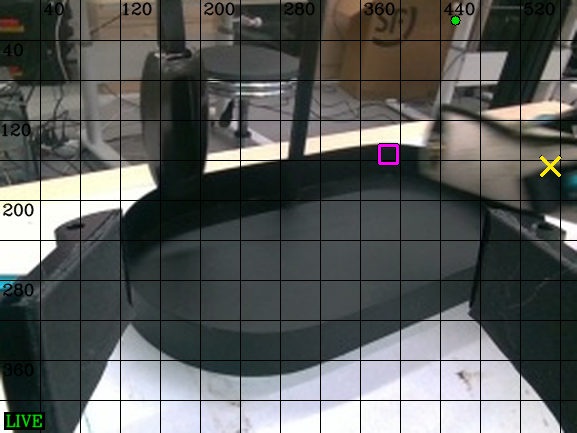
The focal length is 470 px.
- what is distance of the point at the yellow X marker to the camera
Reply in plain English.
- The camera is 11.0 in from the point at the yellow X marker.
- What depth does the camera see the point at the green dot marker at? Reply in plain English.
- Maybe 107.2 in.
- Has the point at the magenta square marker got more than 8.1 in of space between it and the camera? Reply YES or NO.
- YES.
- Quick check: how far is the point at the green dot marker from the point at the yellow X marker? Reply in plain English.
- Straight line: 109.5 in.
